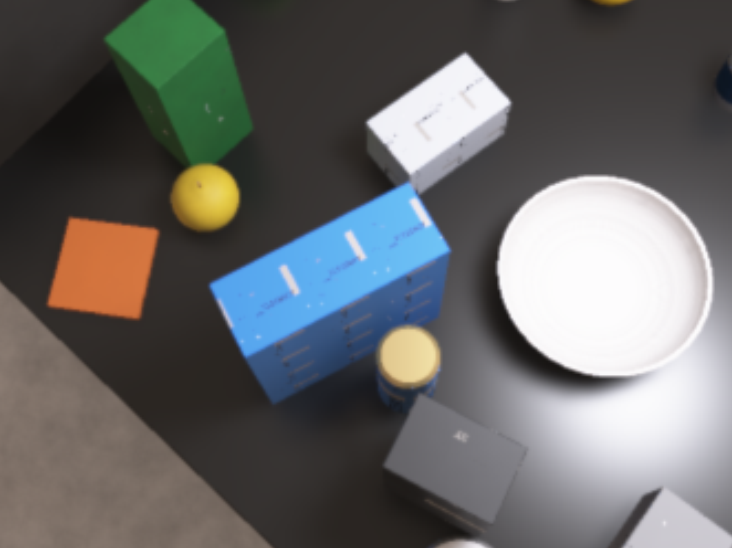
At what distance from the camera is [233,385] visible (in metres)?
1.015

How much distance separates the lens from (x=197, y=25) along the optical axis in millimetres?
893

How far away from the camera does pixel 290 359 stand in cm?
88.4

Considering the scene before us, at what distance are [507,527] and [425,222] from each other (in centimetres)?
31.0

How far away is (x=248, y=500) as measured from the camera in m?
0.984

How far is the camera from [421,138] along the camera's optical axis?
1.003 meters

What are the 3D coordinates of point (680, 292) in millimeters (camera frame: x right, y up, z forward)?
(292, -16, 1011)

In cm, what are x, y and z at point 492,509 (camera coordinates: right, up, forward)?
(9.4, -17.7, 82.3)

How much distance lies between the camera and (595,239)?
1044mm

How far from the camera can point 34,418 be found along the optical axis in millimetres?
1685

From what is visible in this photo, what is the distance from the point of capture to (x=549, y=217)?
1033mm

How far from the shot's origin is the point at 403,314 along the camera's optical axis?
3.104 ft

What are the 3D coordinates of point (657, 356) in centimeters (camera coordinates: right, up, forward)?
(26.2, -7.3, 98.0)
